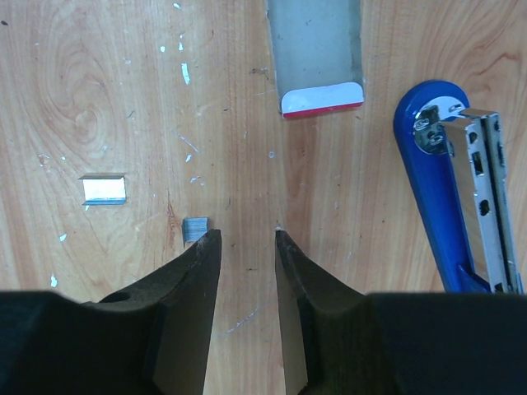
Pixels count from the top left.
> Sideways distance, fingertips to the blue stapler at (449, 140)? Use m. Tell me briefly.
Close to 0.091 meters right.
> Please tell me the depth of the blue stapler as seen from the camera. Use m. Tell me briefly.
Approximately 0.142 meters.
